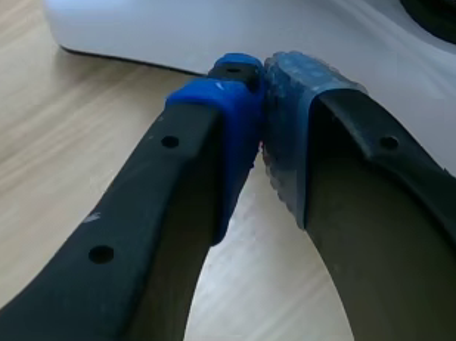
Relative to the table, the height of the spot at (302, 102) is 6.5 inches.
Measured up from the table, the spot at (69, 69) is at 0.0 inches.
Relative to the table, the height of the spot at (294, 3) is 2.5 inches.
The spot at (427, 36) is 2.9 inches above the table.
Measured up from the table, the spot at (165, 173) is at 7.0 inches.
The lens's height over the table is 10.0 inches.
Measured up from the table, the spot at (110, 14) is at 1.8 inches.
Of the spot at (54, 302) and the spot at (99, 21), the spot at (99, 21) is lower.
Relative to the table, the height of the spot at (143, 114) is 0.0 inches.
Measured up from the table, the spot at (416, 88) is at 2.3 inches.
